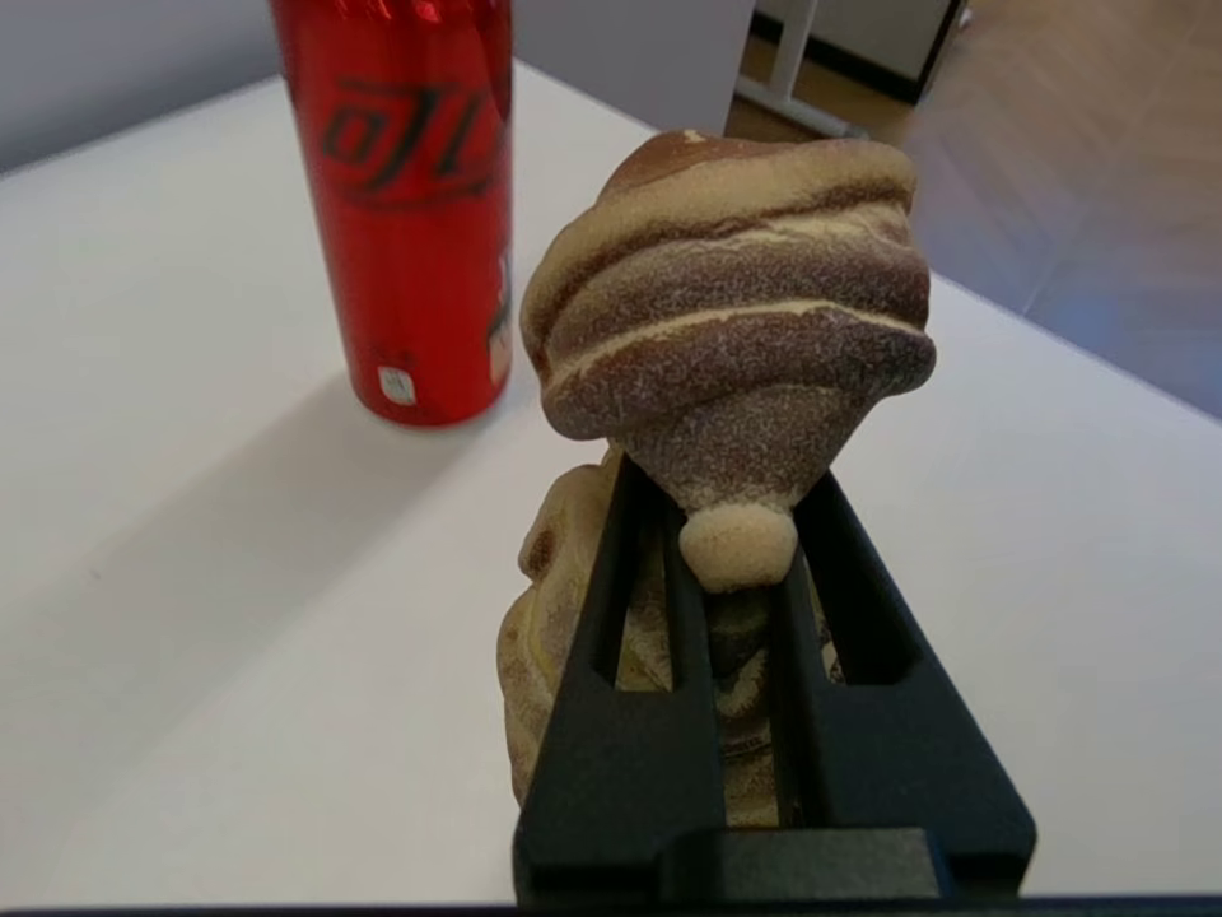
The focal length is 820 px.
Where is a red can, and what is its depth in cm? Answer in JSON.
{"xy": [413, 217], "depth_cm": 21.5}
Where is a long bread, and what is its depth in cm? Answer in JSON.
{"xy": [727, 331], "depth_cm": 8.9}
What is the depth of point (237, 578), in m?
0.24
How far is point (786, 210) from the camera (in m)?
0.09
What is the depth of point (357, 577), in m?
0.24
